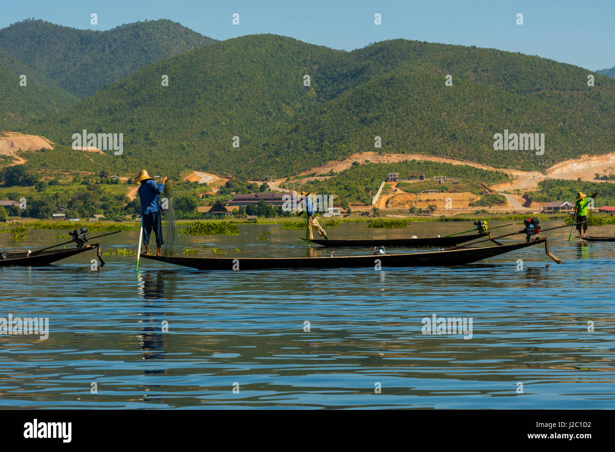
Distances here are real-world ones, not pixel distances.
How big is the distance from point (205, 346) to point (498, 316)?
6.72m

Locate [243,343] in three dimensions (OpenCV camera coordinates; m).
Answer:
(-1.14, 2.10, 12.32)

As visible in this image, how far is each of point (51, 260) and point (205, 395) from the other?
74.0 ft

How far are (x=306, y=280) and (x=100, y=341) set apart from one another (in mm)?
11843

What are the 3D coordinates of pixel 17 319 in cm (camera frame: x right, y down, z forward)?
(-648, 210, 1548)

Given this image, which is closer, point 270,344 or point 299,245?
point 270,344

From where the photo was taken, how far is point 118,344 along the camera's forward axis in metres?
12.4

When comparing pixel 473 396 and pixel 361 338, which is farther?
pixel 361 338

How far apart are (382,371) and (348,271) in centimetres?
1700

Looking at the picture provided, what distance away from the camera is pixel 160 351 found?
11711 millimetres

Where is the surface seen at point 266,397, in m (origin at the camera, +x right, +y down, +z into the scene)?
(-0.51, 2.12, 8.55)

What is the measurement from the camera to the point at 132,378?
381 inches

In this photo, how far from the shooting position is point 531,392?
864cm

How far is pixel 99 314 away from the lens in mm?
16391

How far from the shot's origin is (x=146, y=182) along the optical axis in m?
24.0

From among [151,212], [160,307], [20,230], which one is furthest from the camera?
[20,230]

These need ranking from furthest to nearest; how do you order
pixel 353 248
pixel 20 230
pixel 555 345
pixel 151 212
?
1. pixel 20 230
2. pixel 353 248
3. pixel 151 212
4. pixel 555 345

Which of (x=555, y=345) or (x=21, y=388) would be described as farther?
(x=555, y=345)

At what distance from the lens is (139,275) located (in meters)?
26.0

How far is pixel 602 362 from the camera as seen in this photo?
405 inches

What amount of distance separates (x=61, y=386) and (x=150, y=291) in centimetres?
1174
